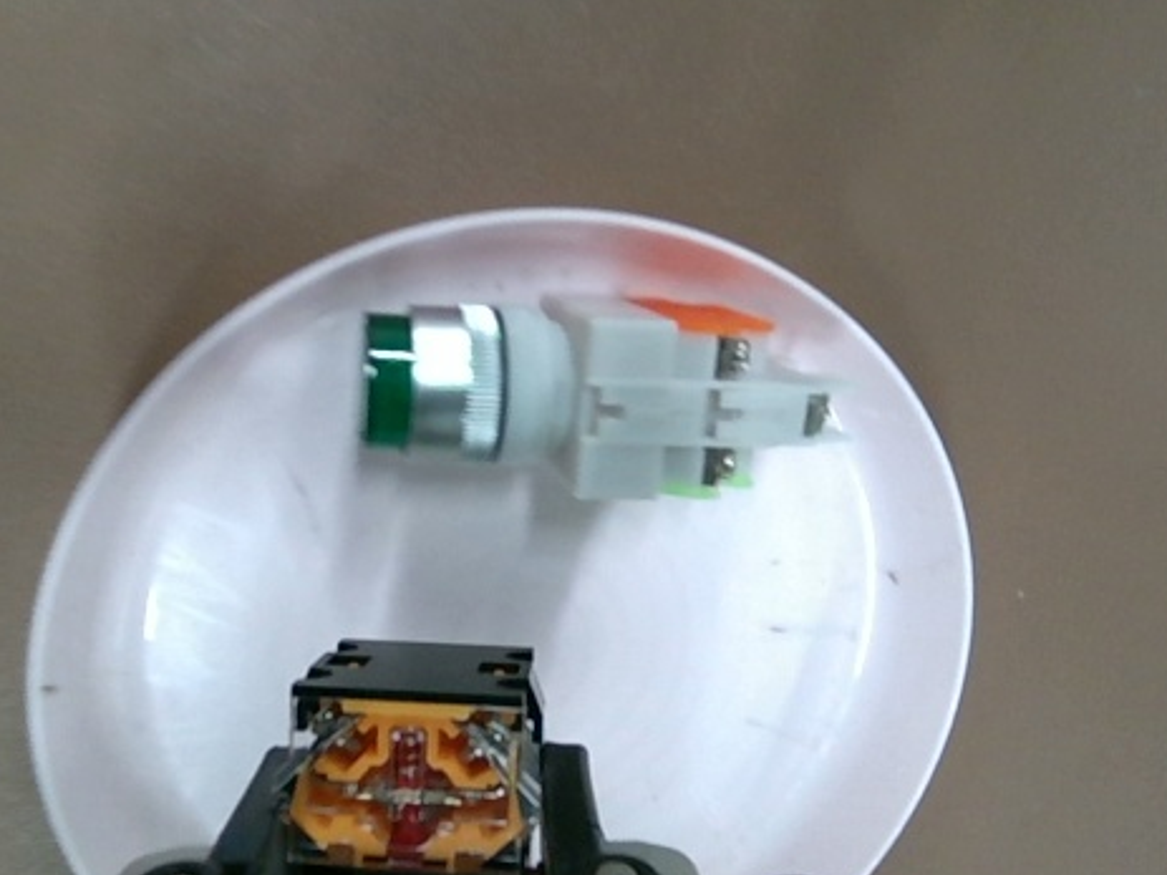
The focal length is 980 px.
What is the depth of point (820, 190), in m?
0.19
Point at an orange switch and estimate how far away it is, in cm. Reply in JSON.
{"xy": [417, 770], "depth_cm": 13.3}
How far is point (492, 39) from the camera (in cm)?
17.4
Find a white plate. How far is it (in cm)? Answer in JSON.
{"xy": [177, 571], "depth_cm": 18.4}
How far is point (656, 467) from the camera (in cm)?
16.1
